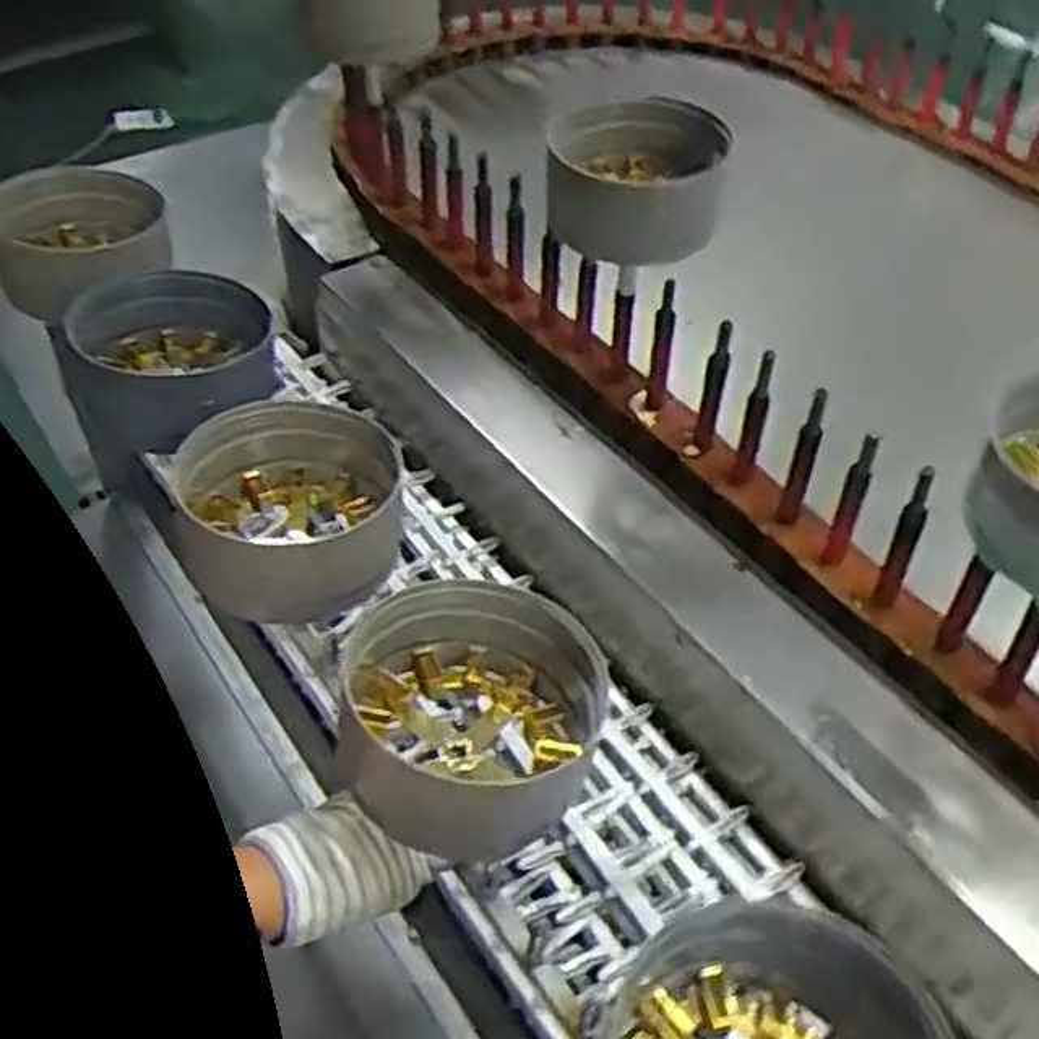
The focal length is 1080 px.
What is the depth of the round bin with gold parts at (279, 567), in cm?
67.1
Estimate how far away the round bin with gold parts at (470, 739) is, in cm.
57.7
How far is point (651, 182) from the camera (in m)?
0.790
